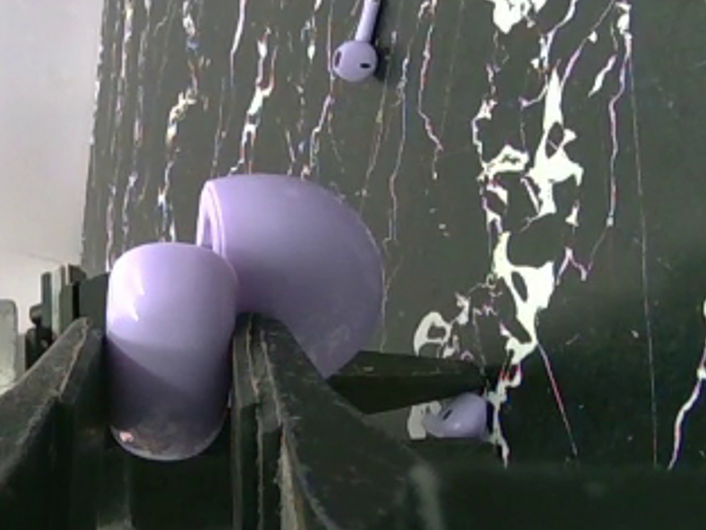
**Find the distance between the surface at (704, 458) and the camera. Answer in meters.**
0.211 m

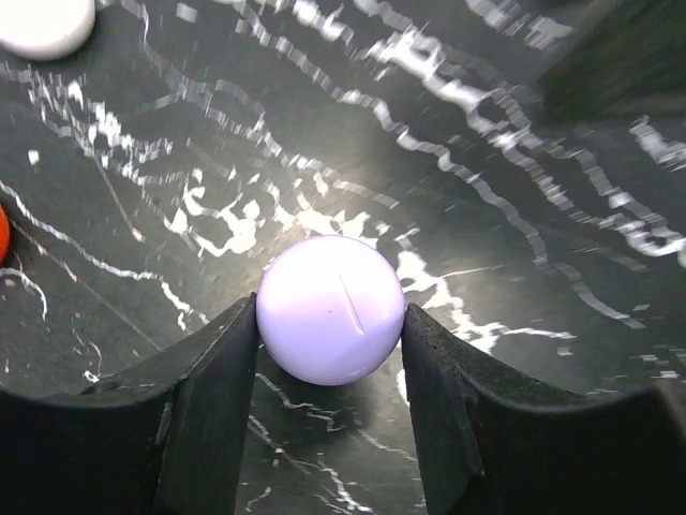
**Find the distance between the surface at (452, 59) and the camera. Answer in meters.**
0.223 m

